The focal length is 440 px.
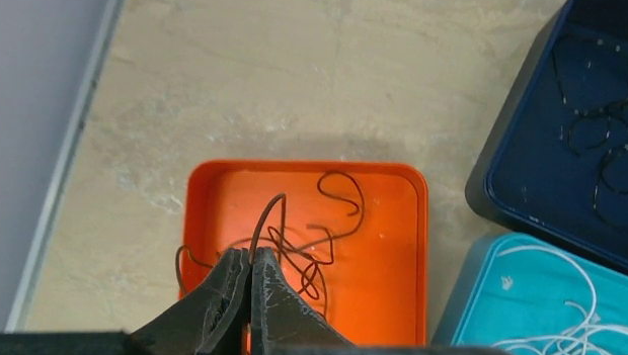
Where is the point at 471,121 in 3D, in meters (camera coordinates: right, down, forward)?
(0.133, -0.047, 0.385)

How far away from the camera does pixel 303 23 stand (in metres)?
0.41

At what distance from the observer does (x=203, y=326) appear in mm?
78

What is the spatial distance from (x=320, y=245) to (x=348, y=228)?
0.03m

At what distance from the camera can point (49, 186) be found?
0.42 metres

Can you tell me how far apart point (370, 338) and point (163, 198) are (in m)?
0.22

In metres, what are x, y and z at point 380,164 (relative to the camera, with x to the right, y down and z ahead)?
(0.049, -0.010, 0.332)

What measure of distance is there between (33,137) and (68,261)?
12.8 centimetres

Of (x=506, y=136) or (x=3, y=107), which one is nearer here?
(x=506, y=136)

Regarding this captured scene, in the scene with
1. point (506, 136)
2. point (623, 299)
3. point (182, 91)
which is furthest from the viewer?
point (182, 91)

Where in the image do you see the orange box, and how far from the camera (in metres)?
(402, 270), 0.368 metres

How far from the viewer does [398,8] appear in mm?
406

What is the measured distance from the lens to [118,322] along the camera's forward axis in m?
0.38

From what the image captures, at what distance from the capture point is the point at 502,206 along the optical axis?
318mm

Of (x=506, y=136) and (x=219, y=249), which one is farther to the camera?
(x=219, y=249)

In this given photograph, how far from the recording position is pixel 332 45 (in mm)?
406

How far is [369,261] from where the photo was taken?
0.37 m

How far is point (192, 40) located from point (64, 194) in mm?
197

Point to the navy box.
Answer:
(508,189)
